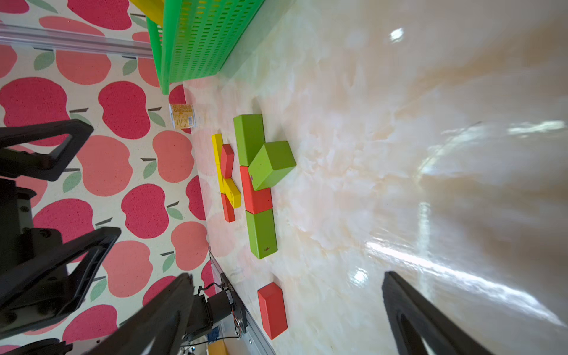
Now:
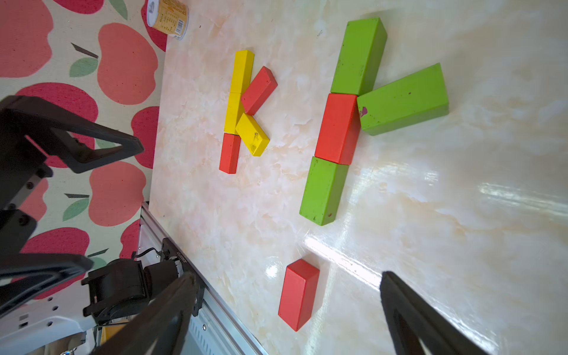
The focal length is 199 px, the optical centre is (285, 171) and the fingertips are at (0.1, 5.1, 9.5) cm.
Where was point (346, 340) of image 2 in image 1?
[305, 344]
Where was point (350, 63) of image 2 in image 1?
[240, 145]
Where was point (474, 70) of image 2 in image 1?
[296, 133]
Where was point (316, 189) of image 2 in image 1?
[251, 233]
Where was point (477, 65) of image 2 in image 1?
[296, 129]
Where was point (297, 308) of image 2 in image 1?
[268, 321]
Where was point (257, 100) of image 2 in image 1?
[226, 168]
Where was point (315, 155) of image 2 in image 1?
[245, 208]
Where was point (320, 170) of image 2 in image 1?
[249, 219]
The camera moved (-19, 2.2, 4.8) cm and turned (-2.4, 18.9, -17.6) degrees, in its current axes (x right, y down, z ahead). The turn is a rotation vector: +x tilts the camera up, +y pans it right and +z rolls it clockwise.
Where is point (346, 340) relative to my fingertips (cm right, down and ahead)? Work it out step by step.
In image 1: (305, 344)
Lens distortion: small
Corrected for the turn = (305, 344) rotated by (2.4, -18.9, 17.6) degrees = (185, 328)
Shift in x = 185 - 346 = -161 px
Pixels from centre = 185 - 285 = -100 px
Depth = (focal length * move right - pixels from centre * move ahead) / shift = (199 * (-19) - (-100) * 4.8) / (-161) = (-3781 - (-480)) / (-161) = -3301 / (-161) = 20.5 cm
Right of the camera: about 6.3 cm
Down from the camera: about 16.3 cm
From the fingertips = (right, down, depth) - fingertips = (6.3, 16.3, 20.5) - (0.1, 5.1, 9.5) = (6.2, 11.2, 11.0) cm
Between the fingers? no
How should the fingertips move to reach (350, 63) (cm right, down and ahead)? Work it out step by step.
In image 1: (240, 145)
Lens distortion: small
Corrected for the turn = (240, 145) rotated by (2.4, -18.9, 17.6) degrees = (176, 107)
Shift in x = 176 - 350 = -174 px
Pixels from centre = 176 - 285 = -109 px
Depth = (focal length * move right - pixels from centre * move ahead) / shift = (199 * (-19) - (-109) * 4.8) / (-174) = (-3781 - (-523.2)) / (-174) = -3257.8 / (-174) = 18.7 cm
Right of the camera: about 6.1 cm
Down from the camera: about -9.5 cm
From the fingertips = (right, down, depth) - fingertips = (6.1, -9.5, 18.7) - (0.1, 5.1, 9.5) = (6.0, -14.6, 9.2) cm
Between the fingers? no
